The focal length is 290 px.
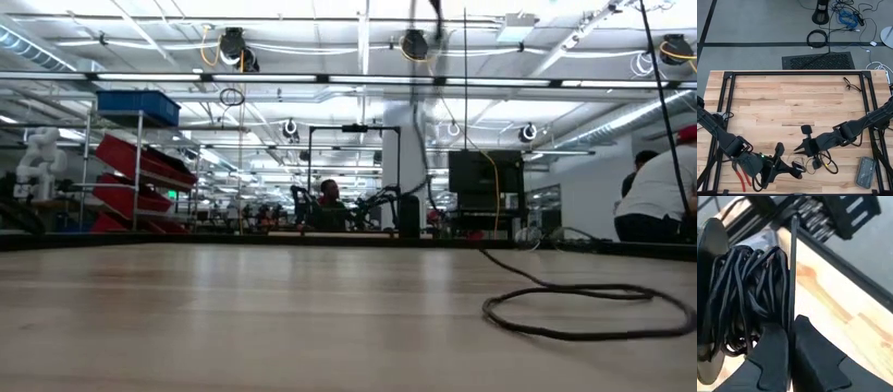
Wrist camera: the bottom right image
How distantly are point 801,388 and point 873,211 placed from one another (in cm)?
69.4

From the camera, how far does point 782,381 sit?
6.2 cm

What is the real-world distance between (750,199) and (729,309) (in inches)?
18.99

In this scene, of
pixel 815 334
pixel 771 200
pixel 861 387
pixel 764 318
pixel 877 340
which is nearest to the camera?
pixel 861 387

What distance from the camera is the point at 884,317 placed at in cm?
39.0

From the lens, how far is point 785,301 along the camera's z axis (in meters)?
0.115

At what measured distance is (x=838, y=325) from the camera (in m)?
0.413

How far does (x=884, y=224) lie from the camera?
1.427 meters

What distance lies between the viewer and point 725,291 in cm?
12.2

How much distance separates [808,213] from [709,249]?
54.9 cm

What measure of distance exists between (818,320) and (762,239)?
0.200 metres

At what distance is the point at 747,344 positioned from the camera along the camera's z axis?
0.399ft

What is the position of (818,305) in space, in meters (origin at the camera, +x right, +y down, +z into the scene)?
(0.034, 0.016, 0.444)

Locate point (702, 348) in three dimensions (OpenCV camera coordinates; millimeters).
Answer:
(-38, 22, 120)

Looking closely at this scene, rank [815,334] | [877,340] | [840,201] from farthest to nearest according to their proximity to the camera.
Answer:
[840,201] > [877,340] > [815,334]

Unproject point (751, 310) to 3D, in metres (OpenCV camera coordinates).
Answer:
(-0.019, 0.007, 0.122)

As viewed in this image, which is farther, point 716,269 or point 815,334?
point 716,269

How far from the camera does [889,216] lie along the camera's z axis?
4.730ft

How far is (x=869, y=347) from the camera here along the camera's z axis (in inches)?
14.86

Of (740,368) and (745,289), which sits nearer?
(740,368)

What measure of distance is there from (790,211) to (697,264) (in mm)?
498

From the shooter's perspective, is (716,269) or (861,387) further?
(716,269)
